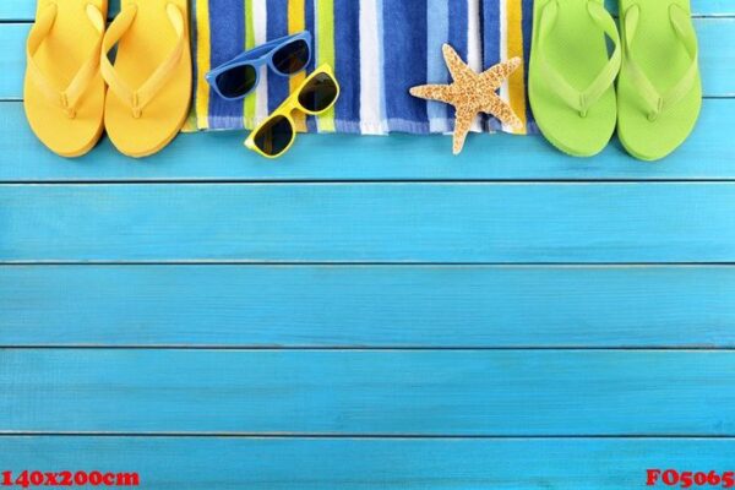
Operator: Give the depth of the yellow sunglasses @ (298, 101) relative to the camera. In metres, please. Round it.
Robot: Close to 1.3 m.
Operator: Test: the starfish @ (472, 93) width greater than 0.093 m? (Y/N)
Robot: Y.
